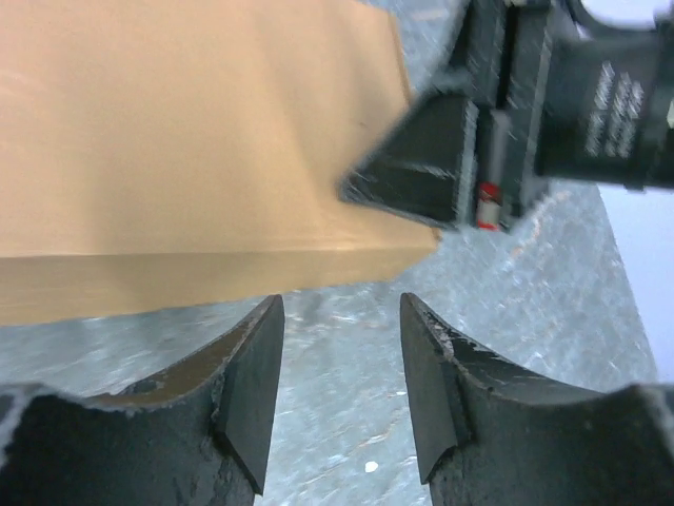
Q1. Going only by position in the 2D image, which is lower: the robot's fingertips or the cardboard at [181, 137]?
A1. The robot's fingertips.

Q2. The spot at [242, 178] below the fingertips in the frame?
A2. No.

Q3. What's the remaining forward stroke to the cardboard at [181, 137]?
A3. 8.6 centimeters.

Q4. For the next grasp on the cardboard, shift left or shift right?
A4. Left.

